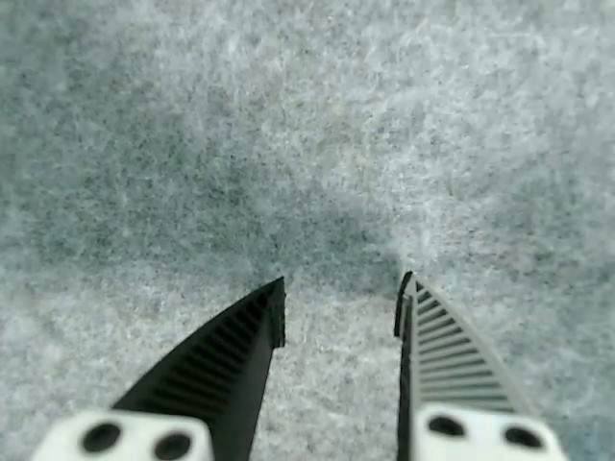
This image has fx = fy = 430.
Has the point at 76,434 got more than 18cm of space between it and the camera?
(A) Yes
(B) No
(B) No
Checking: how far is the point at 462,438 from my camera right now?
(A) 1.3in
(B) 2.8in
(B) 2.8in
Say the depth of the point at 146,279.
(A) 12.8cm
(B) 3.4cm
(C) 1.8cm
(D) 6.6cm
(A) 12.8cm
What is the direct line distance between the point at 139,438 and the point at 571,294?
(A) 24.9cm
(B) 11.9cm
(B) 11.9cm
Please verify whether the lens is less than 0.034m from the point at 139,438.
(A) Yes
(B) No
(B) No
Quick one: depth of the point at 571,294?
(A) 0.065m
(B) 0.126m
(B) 0.126m
